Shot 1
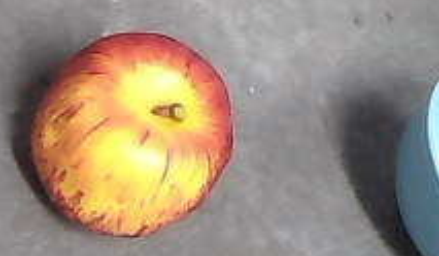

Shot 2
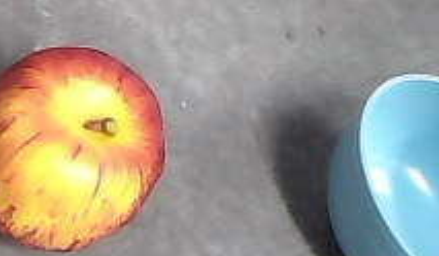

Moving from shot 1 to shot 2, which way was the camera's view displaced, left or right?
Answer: Right
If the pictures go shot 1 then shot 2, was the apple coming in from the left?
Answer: No
